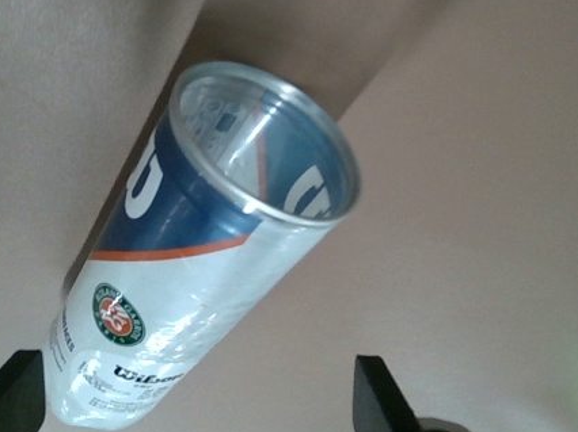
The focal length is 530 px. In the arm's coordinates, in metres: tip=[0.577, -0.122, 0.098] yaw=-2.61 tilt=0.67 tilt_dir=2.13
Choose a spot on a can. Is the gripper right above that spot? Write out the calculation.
Can: pixel (164, 260)
Going straight down, the gripper lands at: (201, 294)
Error right in the picture ≈ -0.013 m
Error up in the picture ≈ 0.012 m
Picture right, in the arm's axes = (cos(yaw), sin(yaw)) = (cos(-2.61), sin(-2.61)) = (-0.862, -0.507)
Picture up, in the arm's axes = (-sin(yaw), cos(yaw)) = (0.507, -0.862)
Move = error right × picture right + error up × picture up = -0.013 × (-0.862, -0.507) + 0.012 × (0.507, -0.862) = (0.017, -0.004) m
Goal = tip + move = (0.577, -0.122) + (0.017, -0.004) = (0.594, -0.126) m
Distance to move = √(0.017² + (-0.004)²) = 0.017 m
Lined up (within 0.02 m)? 0.017 < 0.02, so yes
